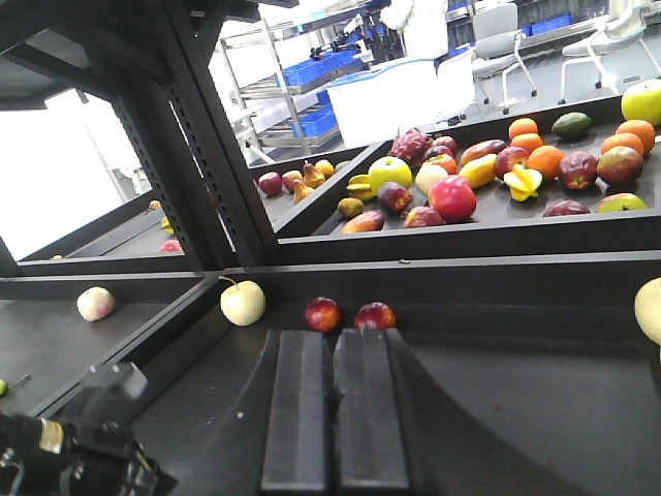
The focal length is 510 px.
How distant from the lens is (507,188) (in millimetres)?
1155

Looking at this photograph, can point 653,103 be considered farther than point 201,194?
Yes

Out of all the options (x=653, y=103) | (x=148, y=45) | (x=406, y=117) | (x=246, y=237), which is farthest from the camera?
(x=406, y=117)

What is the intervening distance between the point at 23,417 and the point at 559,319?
2.021ft

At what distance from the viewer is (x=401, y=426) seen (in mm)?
80

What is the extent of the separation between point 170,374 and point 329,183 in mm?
704

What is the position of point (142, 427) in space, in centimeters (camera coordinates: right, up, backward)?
(-27.6, -29.1, -76.0)

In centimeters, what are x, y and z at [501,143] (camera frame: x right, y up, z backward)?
(44.1, 22.3, -131.5)

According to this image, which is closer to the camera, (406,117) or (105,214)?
(105,214)

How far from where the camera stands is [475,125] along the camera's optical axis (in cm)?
146.0

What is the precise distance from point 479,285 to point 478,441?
0.721 m

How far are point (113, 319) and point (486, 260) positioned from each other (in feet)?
2.841

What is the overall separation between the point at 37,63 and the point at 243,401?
3.103ft

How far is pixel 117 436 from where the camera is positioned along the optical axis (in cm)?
40.3

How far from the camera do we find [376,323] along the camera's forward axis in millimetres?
734

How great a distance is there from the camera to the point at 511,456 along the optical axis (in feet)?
0.240

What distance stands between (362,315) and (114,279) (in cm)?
75.5

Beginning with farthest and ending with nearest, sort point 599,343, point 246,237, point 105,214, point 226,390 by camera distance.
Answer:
point 105,214, point 246,237, point 226,390, point 599,343

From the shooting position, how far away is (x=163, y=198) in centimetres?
105.1

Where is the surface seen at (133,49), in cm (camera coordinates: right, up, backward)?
(-31.9, 29.6, -84.2)

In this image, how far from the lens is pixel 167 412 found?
774 millimetres

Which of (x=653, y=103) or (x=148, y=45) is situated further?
(x=653, y=103)

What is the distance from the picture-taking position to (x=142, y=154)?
1019mm
